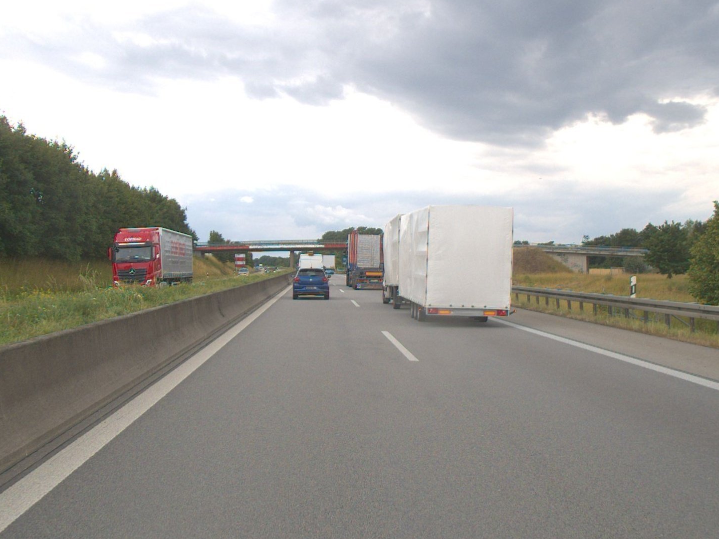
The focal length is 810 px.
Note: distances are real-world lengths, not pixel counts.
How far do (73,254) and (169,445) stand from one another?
67.3m

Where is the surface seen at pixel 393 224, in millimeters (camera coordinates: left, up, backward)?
(-1268, 1595, -30053)

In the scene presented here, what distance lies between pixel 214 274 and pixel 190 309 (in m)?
13.0

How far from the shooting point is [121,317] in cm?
1071

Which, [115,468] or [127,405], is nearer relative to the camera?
[115,468]

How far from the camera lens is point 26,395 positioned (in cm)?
685

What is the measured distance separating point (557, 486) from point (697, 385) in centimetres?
572

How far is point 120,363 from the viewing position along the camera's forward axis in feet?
32.8

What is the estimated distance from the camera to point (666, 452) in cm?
673

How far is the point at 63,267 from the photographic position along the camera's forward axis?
69.2 m

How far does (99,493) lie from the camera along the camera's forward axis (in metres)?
5.38

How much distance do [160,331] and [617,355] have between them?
25.4ft

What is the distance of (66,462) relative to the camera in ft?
20.3

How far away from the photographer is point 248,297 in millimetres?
28639

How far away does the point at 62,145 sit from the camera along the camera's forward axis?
75640mm

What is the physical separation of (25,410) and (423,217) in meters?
16.1

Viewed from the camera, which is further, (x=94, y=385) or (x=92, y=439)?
(x=94, y=385)

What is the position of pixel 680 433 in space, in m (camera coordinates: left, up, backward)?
(-2.92, -1.42, -7.43)

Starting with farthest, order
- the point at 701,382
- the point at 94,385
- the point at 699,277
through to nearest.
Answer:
the point at 699,277, the point at 701,382, the point at 94,385

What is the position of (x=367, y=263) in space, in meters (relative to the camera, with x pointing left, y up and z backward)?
(-0.66, 0.44, -62.72)

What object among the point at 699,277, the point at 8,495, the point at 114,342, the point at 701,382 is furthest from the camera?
the point at 699,277

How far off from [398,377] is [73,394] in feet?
15.3

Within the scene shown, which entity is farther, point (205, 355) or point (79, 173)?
point (79, 173)
